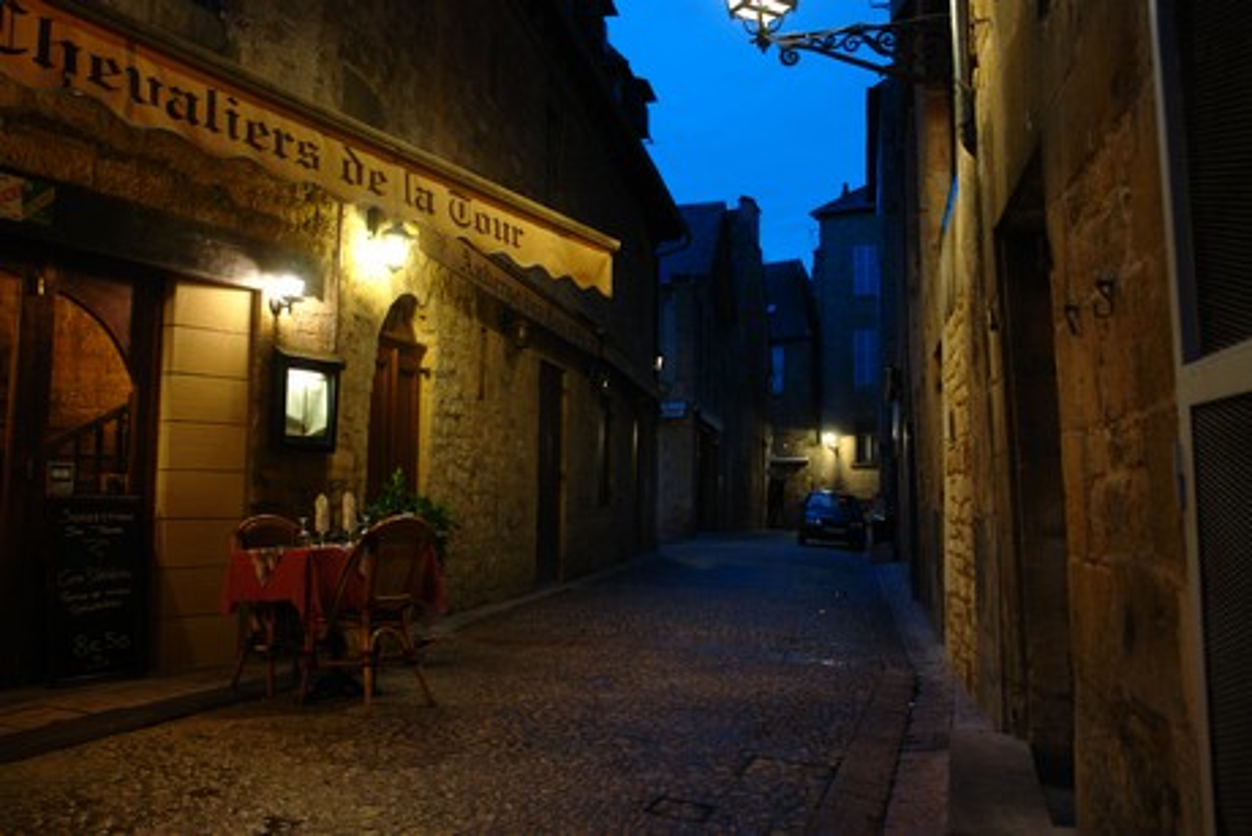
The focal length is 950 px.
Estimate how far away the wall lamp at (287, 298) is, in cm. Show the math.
Opposite edges: (287, 274), (287, 313)
Actual size ≈ 28.4 cm
Size in the image = 313 - 274 = 39 px
Depth = focal length · actual size / size in the image = 950 · 28.4 / 39 = 691.8 cm
